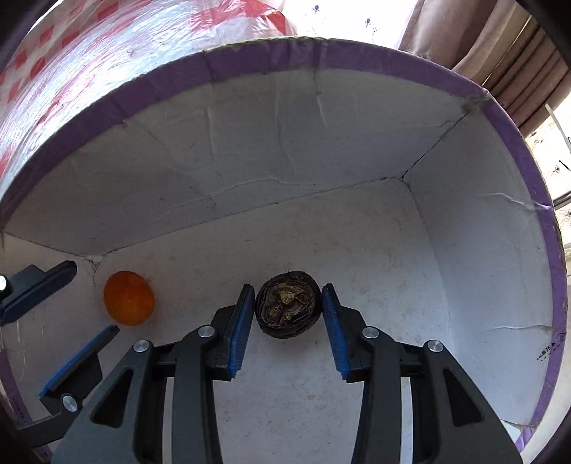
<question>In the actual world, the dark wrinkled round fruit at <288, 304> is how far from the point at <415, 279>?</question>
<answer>Roughly 10.9 cm.</answer>
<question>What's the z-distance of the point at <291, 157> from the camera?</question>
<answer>Roughly 11.8 cm.</answer>
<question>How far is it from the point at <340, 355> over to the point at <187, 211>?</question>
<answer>Roughly 12.1 cm.</answer>
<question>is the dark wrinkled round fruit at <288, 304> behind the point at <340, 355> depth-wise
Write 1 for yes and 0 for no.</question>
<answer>1</answer>
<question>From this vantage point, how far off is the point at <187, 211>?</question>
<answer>Roughly 13.3 cm.</answer>
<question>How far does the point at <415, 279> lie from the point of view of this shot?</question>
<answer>Roughly 15.0 cm.</answer>
